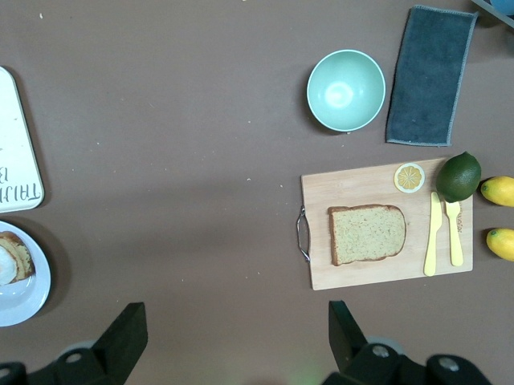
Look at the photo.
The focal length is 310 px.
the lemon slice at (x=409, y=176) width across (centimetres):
5.8
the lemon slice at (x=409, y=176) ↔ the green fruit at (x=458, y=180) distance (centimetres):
8.1
